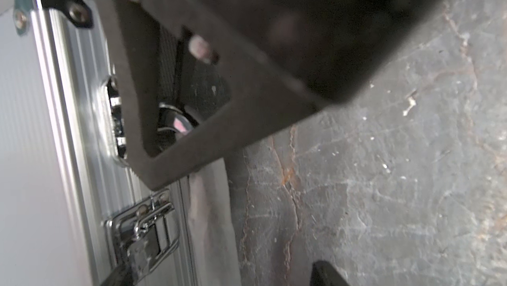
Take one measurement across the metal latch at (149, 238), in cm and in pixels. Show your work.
Physical size ≈ 2.6 cm
Opposite edges: (131, 207), (162, 261)
Size in the image = √((162 − 131)² + (261 − 207)²) = 62 px
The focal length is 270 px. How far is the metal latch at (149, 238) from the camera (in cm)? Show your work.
Depth = focal length × physical size / size in the image = 270 × 2.6 / 62 = 11.3 cm
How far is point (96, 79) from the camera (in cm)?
10.5
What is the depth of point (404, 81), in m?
0.12
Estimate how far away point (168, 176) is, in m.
0.09
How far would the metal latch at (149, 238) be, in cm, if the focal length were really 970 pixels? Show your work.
Depth = focal length × physical size / size in the image = 970 × 2.6 / 62 = 40.7 cm
